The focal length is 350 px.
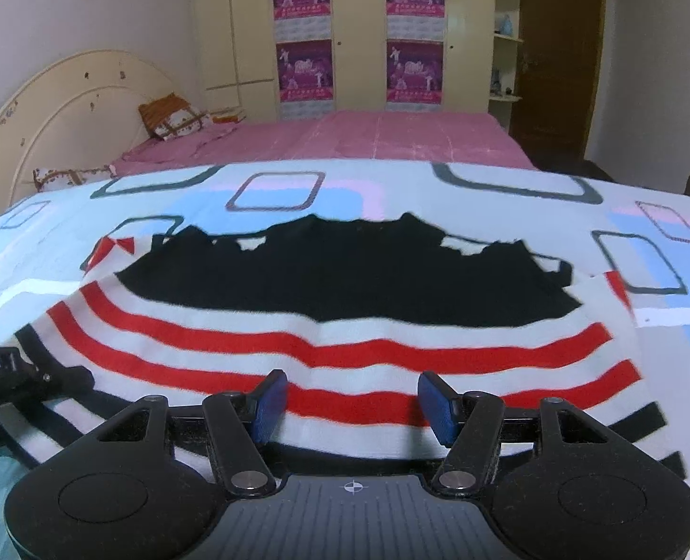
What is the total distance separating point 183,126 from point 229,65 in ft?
2.673

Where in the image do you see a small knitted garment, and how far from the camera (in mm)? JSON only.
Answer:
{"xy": [354, 344], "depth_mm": 200}

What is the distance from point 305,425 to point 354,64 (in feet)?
8.072

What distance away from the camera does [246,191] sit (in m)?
0.421

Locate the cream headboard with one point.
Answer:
(70,103)

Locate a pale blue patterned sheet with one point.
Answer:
(662, 344)

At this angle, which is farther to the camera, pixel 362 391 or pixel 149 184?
pixel 149 184

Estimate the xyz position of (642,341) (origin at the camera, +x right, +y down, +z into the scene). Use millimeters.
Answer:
(232, 46, 200)

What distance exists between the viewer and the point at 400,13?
1.818m

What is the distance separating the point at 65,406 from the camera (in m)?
0.158

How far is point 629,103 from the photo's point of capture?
1.883m

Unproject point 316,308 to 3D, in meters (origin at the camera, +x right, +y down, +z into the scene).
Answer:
(-0.018, 0.018, 0.224)

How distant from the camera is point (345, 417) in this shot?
0.165 m

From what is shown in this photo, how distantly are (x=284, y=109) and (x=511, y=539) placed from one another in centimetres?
263.1

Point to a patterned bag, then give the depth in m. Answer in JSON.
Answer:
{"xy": [174, 117], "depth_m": 1.648}

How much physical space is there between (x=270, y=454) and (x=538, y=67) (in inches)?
126.57

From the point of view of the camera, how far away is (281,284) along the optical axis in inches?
10.06

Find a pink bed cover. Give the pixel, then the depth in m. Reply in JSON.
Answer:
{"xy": [378, 136], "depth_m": 1.355}

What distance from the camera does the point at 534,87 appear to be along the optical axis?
2325mm

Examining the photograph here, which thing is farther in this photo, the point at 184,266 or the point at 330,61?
the point at 330,61

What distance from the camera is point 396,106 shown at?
224.3 cm

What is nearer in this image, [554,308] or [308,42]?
[554,308]
